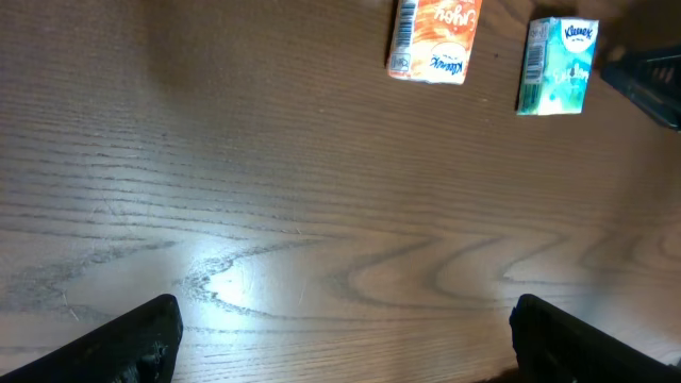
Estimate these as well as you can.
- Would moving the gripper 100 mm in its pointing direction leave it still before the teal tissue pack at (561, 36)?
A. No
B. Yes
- B.
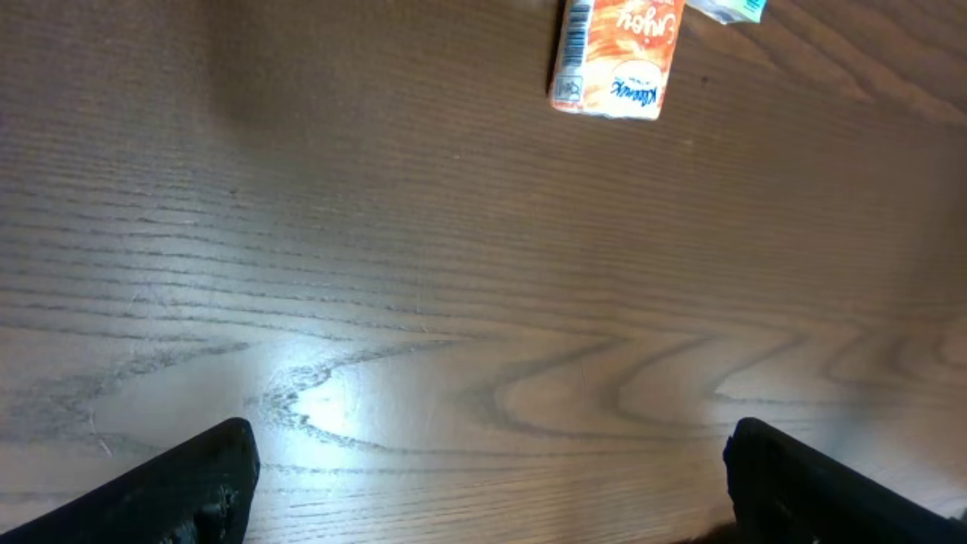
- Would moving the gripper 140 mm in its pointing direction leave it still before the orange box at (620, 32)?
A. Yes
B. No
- A.
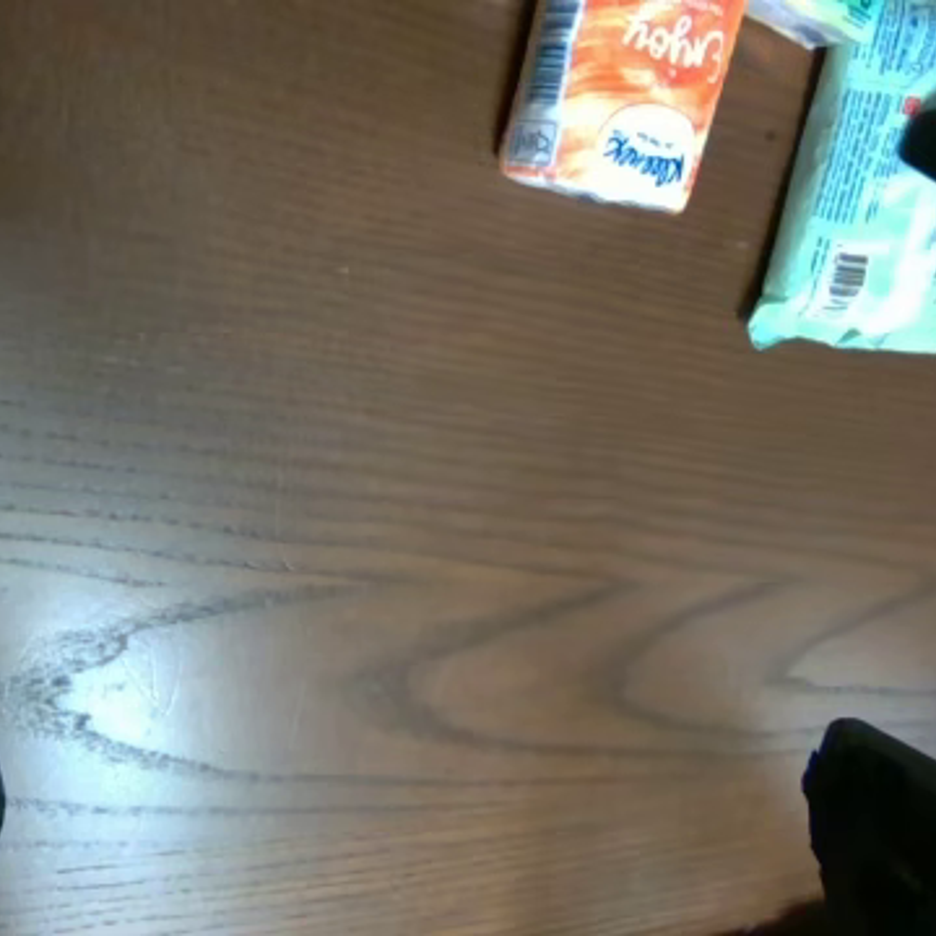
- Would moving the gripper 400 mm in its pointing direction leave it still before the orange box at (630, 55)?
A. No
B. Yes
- A.
